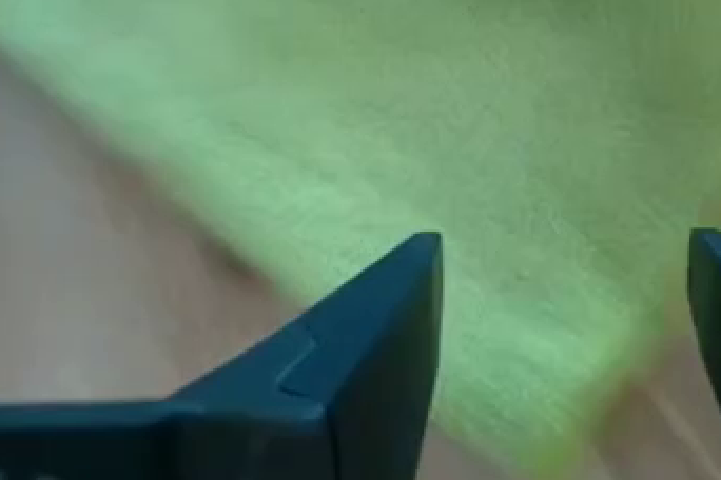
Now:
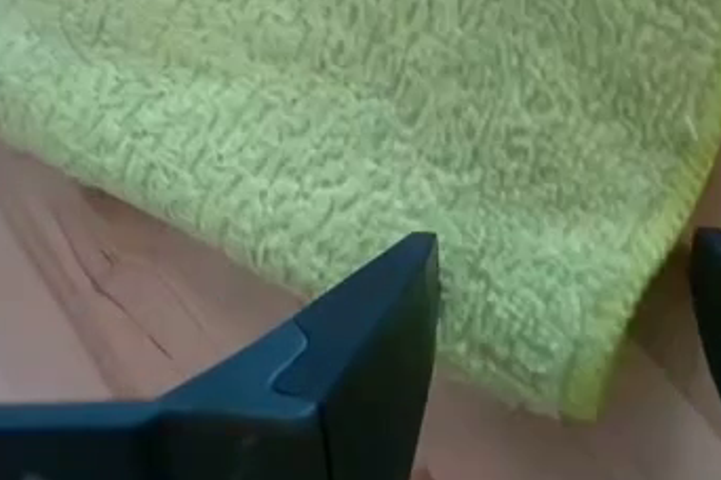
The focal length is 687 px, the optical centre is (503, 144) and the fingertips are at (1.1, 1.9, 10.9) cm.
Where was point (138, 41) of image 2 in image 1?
[284, 146]
